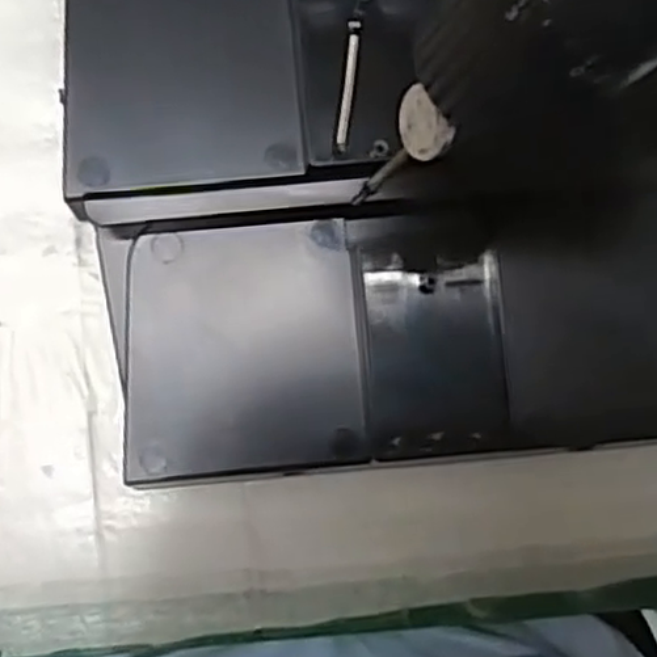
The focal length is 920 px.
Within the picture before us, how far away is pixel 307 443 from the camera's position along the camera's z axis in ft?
0.800

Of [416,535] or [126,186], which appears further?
[416,535]

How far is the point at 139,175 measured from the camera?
24.1cm

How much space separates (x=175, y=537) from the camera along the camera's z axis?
25.9 cm

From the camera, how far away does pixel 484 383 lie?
247 mm

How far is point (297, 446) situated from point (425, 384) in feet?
0.125

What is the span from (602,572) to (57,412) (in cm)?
16.4

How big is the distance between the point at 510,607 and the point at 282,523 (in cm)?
7.2

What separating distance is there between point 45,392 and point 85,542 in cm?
4.4

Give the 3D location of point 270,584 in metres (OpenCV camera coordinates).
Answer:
(-0.017, 0.074, 0.264)

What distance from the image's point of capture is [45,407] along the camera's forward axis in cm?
25.8

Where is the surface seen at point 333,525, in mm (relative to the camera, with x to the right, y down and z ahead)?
(1, 56, 264)

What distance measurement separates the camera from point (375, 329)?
0.246 m

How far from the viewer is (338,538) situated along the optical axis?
26.4 cm

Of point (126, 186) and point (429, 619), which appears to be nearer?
point (126, 186)

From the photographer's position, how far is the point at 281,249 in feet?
0.805

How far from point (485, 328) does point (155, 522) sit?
0.107 m

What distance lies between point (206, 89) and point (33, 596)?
0.150m

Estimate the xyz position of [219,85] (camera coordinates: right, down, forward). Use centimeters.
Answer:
(-2.9, -6.5, 24.5)

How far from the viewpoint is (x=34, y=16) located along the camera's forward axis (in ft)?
0.855
